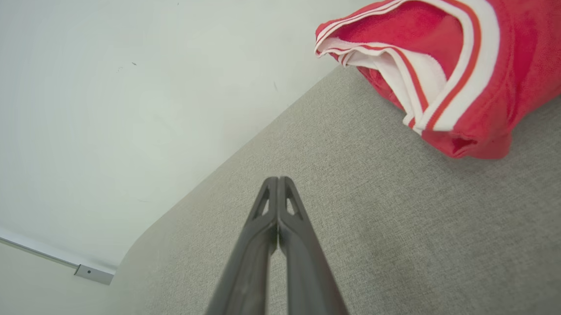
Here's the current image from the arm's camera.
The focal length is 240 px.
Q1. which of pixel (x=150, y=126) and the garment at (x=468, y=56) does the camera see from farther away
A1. Pixel (x=150, y=126)

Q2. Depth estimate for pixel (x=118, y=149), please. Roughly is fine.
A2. 644mm

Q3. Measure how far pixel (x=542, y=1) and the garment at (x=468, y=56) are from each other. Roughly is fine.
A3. 42mm

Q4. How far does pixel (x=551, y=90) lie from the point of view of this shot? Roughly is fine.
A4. 103mm

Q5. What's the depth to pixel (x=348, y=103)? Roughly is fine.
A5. 274mm

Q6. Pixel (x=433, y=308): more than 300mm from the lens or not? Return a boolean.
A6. False

